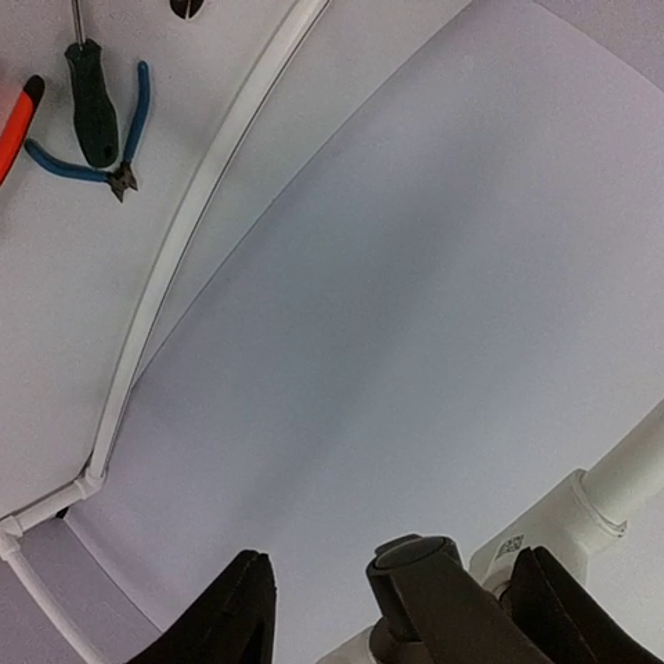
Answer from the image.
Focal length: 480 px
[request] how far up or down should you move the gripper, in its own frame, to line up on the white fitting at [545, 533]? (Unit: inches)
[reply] Move the gripper 2.0 in down.
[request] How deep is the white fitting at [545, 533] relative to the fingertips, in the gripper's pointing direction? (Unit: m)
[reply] About 0.051 m, forward only.
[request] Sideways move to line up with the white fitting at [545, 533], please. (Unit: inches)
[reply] Estimate: 2.3 in to the right.
